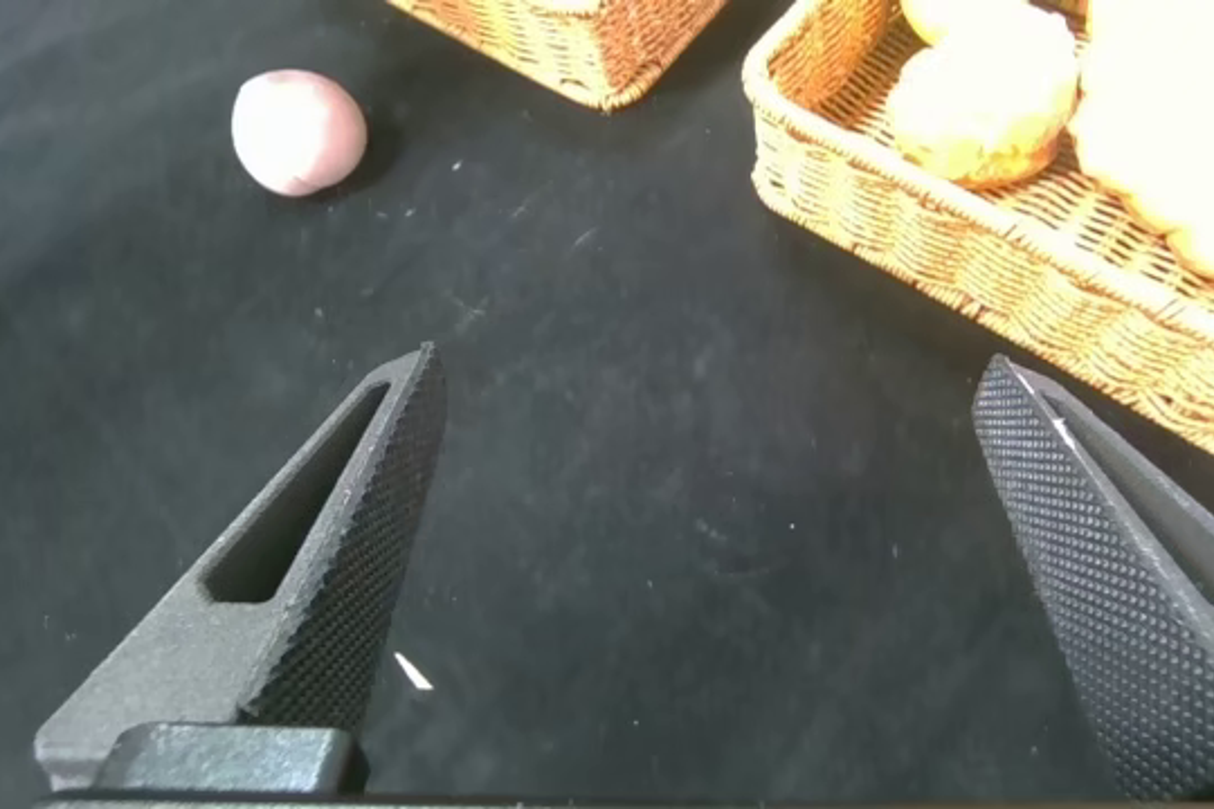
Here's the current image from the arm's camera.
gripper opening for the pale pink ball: 6.9 cm.
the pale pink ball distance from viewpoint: 38.1 cm.
